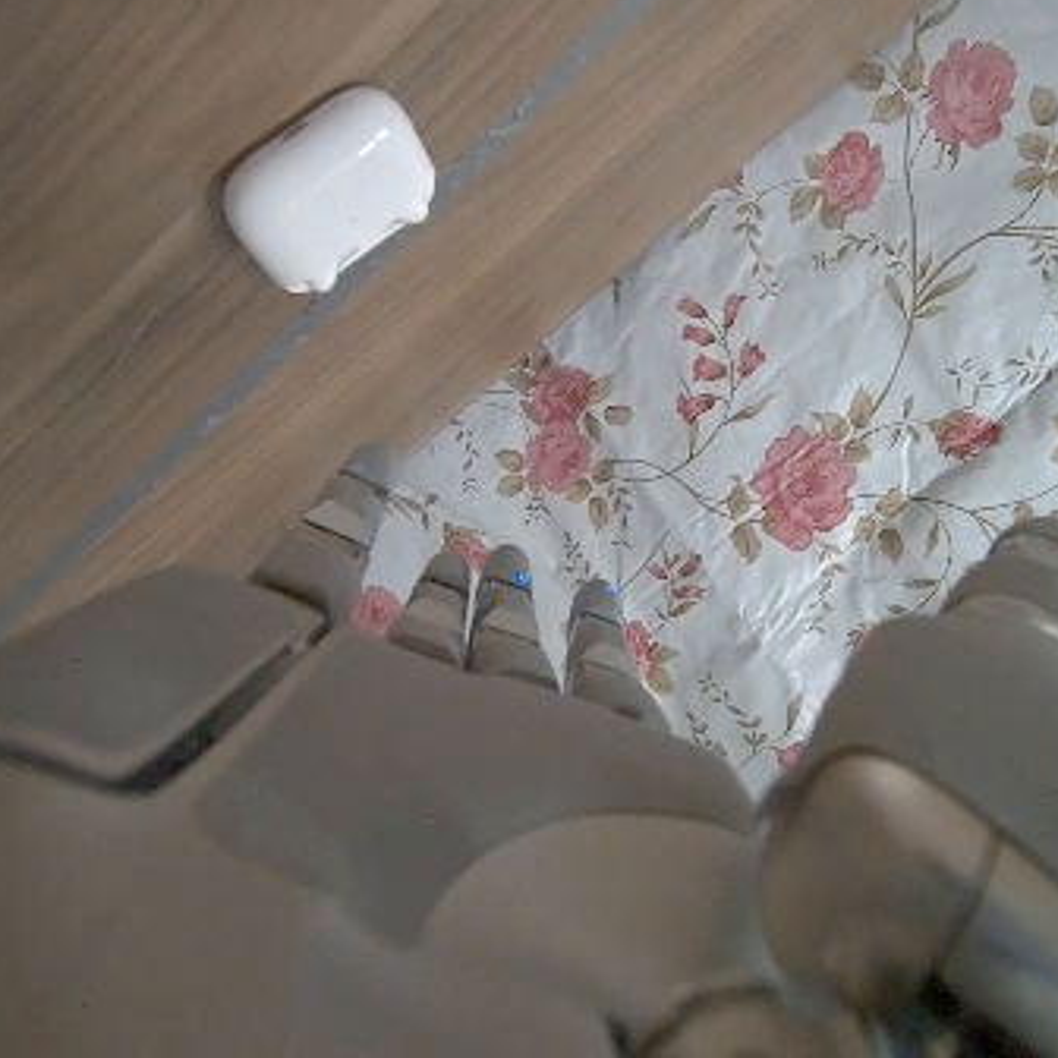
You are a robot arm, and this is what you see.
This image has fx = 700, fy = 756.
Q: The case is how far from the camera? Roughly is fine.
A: As far as I can tell, the case is 8 in from the camera.
